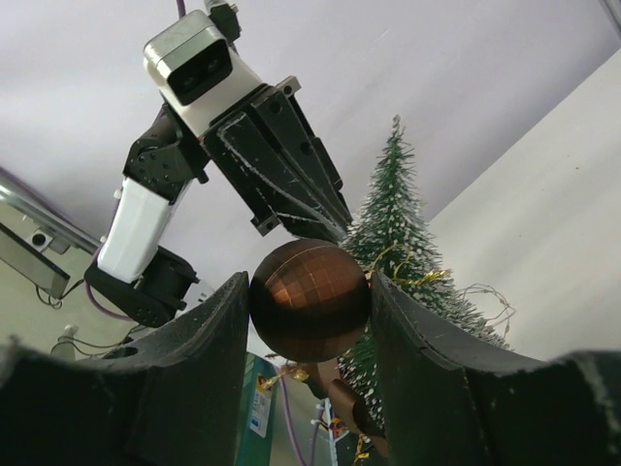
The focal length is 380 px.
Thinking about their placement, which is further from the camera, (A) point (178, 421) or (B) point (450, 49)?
(B) point (450, 49)

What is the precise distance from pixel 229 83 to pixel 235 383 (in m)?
0.218

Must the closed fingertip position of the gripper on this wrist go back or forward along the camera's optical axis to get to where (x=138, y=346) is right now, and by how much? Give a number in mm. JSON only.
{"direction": "back", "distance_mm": 72}

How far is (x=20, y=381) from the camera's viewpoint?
3.4 cm

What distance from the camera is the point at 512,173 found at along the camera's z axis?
71.1 centimetres

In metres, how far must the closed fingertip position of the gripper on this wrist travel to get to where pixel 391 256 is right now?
0.051

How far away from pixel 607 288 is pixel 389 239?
415 mm

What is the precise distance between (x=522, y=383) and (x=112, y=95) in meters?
0.817

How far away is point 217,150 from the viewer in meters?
0.262

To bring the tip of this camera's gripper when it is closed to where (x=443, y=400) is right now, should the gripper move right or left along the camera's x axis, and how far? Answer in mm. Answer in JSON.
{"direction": "right", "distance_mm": 22}

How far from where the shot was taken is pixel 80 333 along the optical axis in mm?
983

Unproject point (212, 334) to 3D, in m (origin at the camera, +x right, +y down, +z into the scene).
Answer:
(-0.023, 0.022, 0.085)

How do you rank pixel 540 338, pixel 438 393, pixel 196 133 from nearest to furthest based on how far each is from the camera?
1. pixel 438 393
2. pixel 196 133
3. pixel 540 338

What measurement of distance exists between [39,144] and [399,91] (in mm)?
708

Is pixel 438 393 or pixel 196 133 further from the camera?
pixel 196 133

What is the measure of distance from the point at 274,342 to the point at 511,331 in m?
0.472

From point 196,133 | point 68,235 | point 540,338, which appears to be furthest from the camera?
point 68,235

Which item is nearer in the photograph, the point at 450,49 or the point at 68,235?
the point at 450,49

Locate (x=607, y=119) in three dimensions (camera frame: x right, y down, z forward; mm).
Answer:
(479, -189, 613)

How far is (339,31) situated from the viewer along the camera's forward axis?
681 millimetres

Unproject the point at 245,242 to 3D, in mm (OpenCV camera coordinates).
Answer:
(-156, 15, 861)

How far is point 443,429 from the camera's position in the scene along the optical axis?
0.207 ft

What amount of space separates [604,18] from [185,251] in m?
0.959

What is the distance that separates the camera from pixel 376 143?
2.554 feet

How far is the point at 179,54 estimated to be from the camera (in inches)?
8.83

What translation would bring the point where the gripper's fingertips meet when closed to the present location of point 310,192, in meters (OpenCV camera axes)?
(-0.002, -0.045, 0.105)

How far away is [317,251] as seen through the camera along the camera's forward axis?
0.142 m
